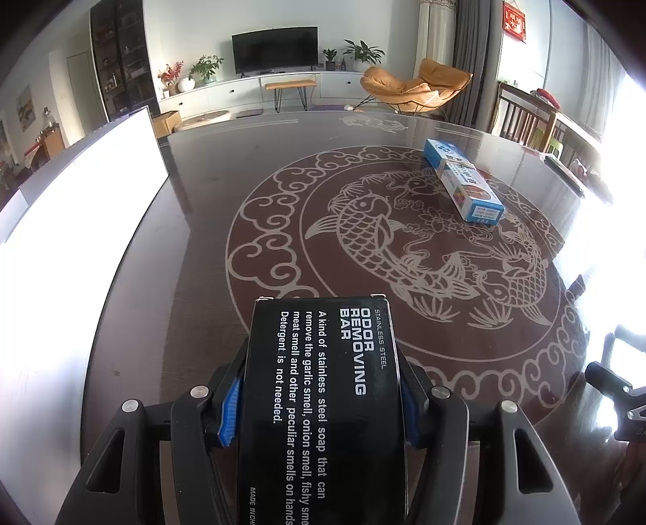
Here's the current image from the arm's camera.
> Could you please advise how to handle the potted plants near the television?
Gently, keeping the pots upright.
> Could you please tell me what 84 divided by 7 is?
84 divided by 7 is 12.
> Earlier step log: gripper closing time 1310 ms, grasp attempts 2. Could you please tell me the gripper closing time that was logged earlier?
1310 ms.
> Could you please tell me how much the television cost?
Sorry, the photo can't show that.
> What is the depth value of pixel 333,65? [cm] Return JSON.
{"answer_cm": 195.9}
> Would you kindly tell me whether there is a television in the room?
Yes, there is.
